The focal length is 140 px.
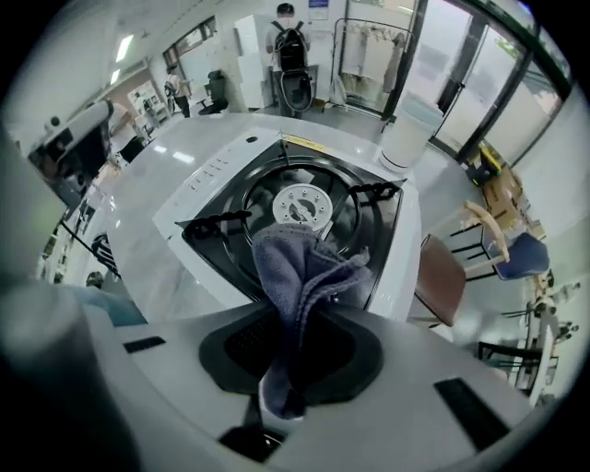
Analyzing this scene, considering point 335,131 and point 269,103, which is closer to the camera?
point 335,131

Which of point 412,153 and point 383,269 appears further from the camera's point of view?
point 412,153

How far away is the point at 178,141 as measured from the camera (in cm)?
41.4

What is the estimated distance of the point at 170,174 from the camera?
1.053ft

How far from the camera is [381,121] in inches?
69.73

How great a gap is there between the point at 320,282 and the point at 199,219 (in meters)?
0.146

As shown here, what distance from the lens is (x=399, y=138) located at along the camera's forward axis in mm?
223

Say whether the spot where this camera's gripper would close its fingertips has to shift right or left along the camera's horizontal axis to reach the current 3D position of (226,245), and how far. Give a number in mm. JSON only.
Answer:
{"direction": "left", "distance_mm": 64}

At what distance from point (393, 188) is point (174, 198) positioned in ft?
1.005

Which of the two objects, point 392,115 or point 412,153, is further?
point 392,115

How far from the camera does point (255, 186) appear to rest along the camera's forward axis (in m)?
0.166

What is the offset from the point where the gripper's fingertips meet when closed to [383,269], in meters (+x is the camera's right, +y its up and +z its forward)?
(0.097, 0.015, 0.019)

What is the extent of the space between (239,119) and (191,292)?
0.581 metres

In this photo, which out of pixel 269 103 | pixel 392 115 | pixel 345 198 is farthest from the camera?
pixel 269 103

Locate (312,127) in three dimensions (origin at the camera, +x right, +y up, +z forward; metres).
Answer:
(0.053, 0.321, 0.371)

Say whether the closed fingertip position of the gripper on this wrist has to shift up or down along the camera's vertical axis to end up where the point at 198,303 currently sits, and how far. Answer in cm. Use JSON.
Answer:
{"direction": "down", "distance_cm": 6.2}

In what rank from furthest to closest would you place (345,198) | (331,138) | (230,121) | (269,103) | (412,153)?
(269,103), (230,121), (331,138), (412,153), (345,198)

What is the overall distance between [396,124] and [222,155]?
1.151 feet

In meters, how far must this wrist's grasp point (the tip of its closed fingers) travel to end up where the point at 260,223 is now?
0.082

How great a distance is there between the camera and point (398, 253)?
13.2cm

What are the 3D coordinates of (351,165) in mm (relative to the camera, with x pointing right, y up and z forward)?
(80, 94, 178)

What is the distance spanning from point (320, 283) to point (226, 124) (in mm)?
607

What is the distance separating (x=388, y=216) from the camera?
0.147 metres

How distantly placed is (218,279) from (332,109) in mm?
2904

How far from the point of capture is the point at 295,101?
1739 millimetres

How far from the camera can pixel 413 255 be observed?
19.8 cm

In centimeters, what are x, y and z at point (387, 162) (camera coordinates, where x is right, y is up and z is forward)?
(22.0, 16.5, 27.8)
